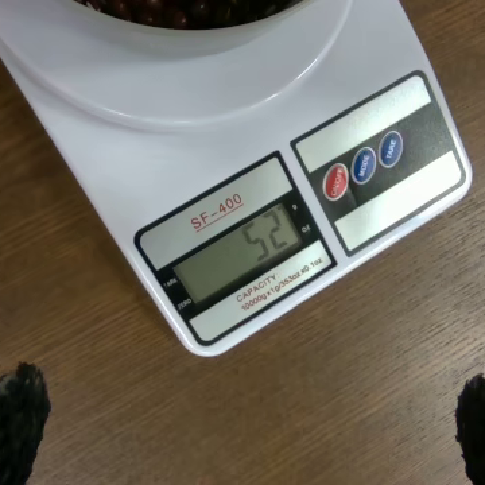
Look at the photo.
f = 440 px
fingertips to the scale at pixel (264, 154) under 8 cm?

No.

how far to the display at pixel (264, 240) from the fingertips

Something like 9.3 cm.

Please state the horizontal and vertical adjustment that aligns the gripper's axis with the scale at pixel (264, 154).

The gripper should go 0.2 cm to the right and 2.7 cm up.

